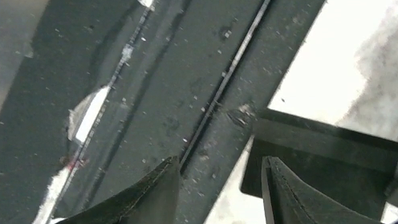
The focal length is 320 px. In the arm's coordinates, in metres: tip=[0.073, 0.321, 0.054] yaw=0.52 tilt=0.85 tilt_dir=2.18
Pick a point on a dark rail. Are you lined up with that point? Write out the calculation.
Dark rail: at (244, 46)
Going straight down, the gripper lands at: (232, 153)
Error right in the picture ~ 0.008 m
Error up in the picture ~ 0.066 m
Picture right, in the arm's axes = (cos(yaw), sin(yaw)) = (cos(0.52), sin(0.52)) = (0.868, 0.497)
Picture up, in the arm's axes = (-sin(yaw), cos(yaw)) = (-0.497, 0.868)
Move = error right * picture right + error up * picture up = 0.008 * (0.868, 0.497) + 0.066 * (-0.497, 0.868) = (-0.026, 0.061) m
Goal = tip + move = (0.073, 0.321) + (-0.026, 0.061) = (0.047, 0.382) m
Length of the move = sqrt((-0.026)**2 + 0.061**2) = 0.066 m
Lined up (within 0.02 m)? 0.066 >= 0.02, so no
